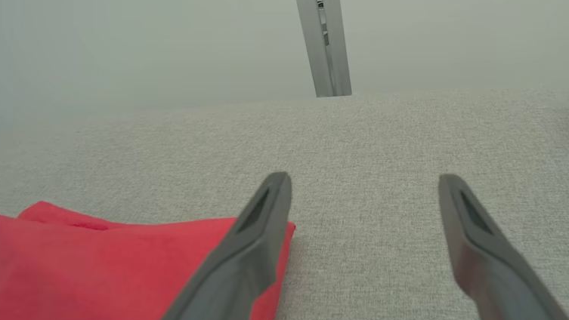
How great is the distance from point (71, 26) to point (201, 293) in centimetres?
90.6

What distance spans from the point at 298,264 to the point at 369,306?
0.177 feet

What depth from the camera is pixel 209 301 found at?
72 millimetres

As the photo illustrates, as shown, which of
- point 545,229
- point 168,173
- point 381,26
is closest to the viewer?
point 545,229

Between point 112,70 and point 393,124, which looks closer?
point 393,124

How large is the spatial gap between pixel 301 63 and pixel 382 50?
163 mm

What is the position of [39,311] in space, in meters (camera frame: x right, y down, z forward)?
(-0.125, 0.078, 0.213)

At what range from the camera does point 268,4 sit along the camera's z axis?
70.3 cm

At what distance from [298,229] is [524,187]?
16.4cm

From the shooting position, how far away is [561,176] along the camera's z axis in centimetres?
24.1

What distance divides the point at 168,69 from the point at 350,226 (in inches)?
27.01

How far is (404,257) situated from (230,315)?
17.2cm

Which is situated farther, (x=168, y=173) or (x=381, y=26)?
(x=381, y=26)

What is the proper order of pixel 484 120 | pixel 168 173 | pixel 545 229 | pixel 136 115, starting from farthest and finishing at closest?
pixel 136 115, pixel 168 173, pixel 484 120, pixel 545 229

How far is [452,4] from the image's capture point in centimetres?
61.5

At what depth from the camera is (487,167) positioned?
0.265m

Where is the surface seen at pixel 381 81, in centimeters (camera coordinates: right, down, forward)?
(19.3, -15.9, 72.6)

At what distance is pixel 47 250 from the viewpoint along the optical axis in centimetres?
23.9

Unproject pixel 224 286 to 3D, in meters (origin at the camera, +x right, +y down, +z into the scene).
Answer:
(-0.011, 0.024, 0.075)

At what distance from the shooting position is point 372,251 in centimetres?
23.1

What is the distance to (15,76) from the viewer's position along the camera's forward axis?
922 millimetres

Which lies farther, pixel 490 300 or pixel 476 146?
pixel 476 146

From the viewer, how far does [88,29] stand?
819 millimetres
